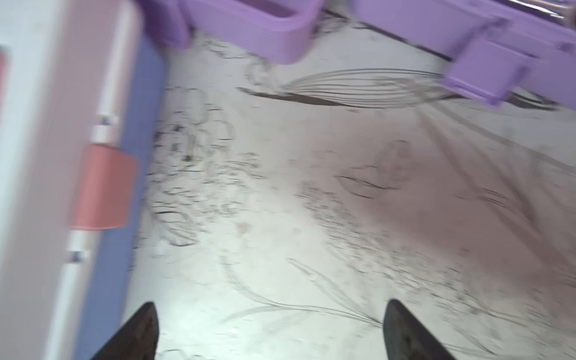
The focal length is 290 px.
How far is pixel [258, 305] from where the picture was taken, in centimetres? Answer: 24.6 centimetres.
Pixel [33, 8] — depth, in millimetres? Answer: About 141 millimetres.
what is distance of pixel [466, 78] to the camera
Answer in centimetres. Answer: Looks like 24.7 centimetres.
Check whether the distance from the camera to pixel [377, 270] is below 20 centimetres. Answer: no
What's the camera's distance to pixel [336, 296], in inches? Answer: It's 9.7 inches away.
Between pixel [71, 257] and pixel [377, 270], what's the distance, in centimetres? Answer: Just about 21.9 centimetres.
